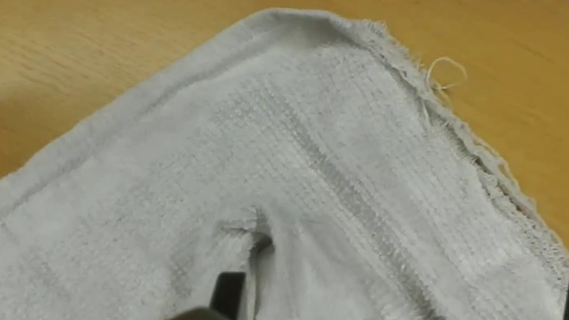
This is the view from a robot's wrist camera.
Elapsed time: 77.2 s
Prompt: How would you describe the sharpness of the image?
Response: Somewhat soft and slightly blurry

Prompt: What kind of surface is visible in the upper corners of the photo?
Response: A yellowish-brown, wood-like surface

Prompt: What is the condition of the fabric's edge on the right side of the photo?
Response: The edge is frayed, with loose threads sticking out.

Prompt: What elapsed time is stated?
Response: 77.2 s

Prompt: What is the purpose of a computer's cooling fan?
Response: It moves air to carry heat away from the components and prevent overheating.

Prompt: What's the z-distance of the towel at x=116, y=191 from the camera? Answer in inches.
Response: 12.5 inches

